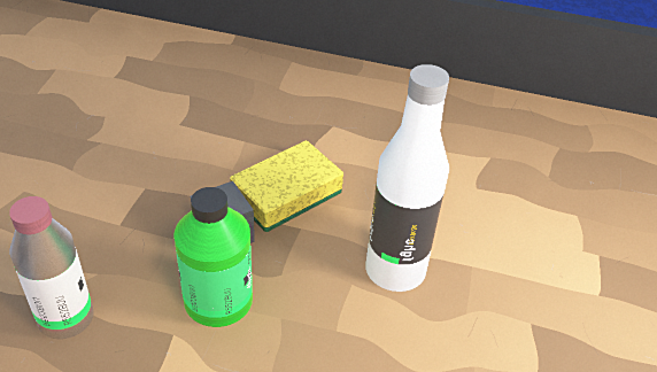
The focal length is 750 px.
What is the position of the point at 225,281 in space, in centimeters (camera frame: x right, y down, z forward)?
(-8.9, 8.3, 63.7)

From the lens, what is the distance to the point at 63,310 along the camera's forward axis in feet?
2.086

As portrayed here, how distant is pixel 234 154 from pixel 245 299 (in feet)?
0.744

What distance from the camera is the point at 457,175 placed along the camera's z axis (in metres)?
0.844

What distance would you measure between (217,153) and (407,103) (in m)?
0.318

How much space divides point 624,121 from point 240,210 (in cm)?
50.2

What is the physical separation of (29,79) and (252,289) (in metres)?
0.455

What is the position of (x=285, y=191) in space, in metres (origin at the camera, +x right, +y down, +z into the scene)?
(-0.045, 0.005, 0.768)

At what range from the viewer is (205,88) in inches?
36.87

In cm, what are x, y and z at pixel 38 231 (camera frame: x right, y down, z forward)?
(-22.9, 3.6, 58.0)

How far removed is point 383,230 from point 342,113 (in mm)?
275

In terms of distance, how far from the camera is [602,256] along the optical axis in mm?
766

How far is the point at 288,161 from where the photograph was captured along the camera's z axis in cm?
80.1

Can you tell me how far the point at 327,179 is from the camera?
0.784 meters

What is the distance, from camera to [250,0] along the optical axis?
98.3cm

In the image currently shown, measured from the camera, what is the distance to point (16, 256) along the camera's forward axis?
0.593 metres

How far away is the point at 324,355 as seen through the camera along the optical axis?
0.664m
